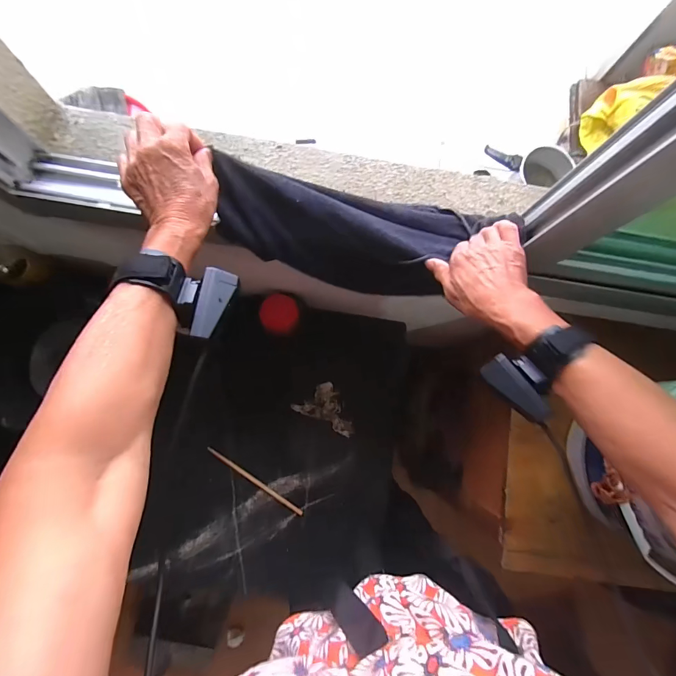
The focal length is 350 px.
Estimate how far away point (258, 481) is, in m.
0.733
